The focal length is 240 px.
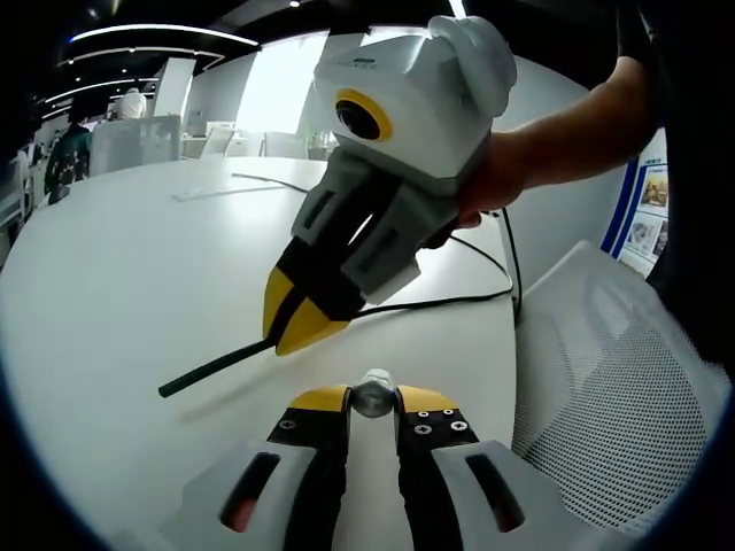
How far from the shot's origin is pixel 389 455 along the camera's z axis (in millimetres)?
117

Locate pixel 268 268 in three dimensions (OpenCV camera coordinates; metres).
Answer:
(-0.112, -0.011, 0.248)

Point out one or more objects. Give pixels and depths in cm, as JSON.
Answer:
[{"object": "gland", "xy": [373, 394], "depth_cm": 11.4}]

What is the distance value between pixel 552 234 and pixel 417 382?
2.436m

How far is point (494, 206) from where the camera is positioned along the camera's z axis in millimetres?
141

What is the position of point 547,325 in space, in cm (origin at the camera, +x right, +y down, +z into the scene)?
(25.8, 7.0, 28.4)

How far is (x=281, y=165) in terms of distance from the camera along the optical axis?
89.0 cm

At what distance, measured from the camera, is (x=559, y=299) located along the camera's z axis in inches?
11.43

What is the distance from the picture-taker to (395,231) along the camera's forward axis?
0.121 metres

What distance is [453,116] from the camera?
0.235 feet

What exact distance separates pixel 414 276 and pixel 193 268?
22.1cm

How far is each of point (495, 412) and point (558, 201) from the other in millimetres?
2410

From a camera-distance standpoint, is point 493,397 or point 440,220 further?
point 493,397

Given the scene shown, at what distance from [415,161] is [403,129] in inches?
0.71

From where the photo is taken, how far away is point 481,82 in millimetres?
62

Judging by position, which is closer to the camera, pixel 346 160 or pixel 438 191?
pixel 438 191

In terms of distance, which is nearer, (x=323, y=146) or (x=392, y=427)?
(x=392, y=427)

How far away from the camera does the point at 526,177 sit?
14.3 centimetres
